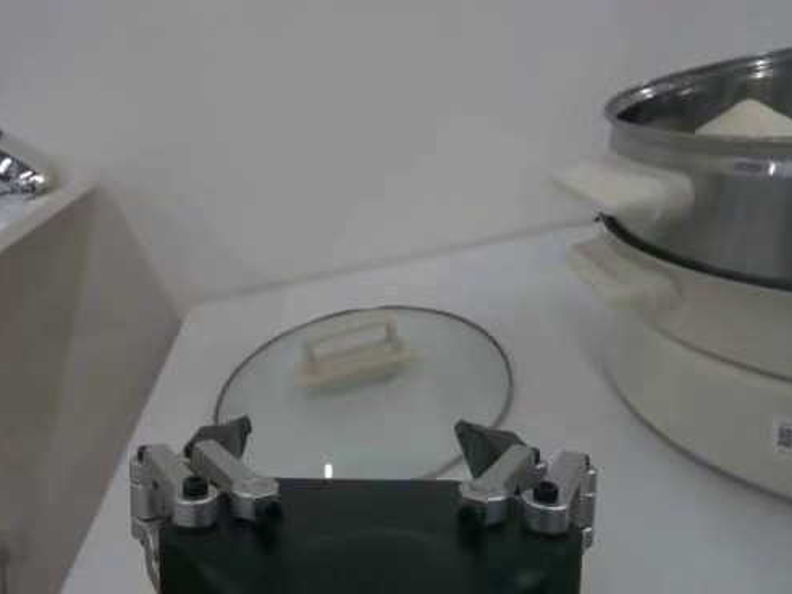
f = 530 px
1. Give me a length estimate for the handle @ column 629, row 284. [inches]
3.0
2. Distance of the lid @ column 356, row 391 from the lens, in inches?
19.6
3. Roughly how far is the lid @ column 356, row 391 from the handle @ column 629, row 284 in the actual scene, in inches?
10.0
